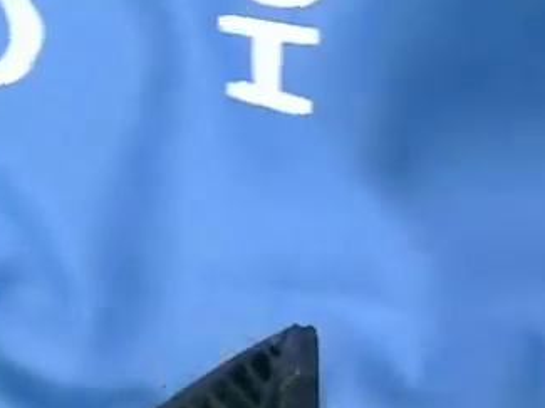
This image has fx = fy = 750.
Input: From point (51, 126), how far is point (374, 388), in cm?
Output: I'd say 9.9 cm.
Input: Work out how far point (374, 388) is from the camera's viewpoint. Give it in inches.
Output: It's roughly 7.5 in from the lens.
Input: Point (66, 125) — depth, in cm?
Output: 17.8 cm or so.
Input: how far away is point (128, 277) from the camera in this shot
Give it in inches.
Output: Estimated at 7.5 in.
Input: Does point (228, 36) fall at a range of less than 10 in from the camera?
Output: Yes.
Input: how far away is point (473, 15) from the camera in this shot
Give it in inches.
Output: About 5.9 in.
